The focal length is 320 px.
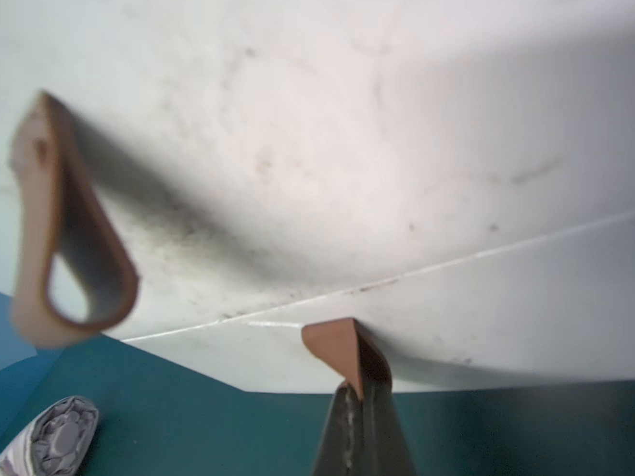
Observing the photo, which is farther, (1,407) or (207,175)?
(1,407)

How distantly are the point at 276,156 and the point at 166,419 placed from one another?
24.6cm

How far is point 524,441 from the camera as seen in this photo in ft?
0.317

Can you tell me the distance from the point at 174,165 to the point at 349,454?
0.062m

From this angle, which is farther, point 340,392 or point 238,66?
point 340,392

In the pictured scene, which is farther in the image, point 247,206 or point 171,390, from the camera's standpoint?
point 171,390

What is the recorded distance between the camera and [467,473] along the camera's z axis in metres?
0.102

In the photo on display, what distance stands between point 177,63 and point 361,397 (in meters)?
0.079

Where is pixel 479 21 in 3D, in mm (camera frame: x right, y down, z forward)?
(18, -23, 34)

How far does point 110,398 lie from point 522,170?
0.379 meters

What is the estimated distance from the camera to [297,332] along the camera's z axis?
0.110m

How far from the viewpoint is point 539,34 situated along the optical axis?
1.32 inches

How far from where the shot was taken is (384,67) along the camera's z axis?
3.9cm

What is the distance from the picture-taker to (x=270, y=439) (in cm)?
16.4

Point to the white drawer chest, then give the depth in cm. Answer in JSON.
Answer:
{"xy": [336, 127], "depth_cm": 4.5}

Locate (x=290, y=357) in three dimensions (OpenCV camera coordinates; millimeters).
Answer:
(-10, 43, 130)

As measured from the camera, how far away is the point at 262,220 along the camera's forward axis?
6.4 centimetres

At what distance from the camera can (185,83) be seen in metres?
0.046
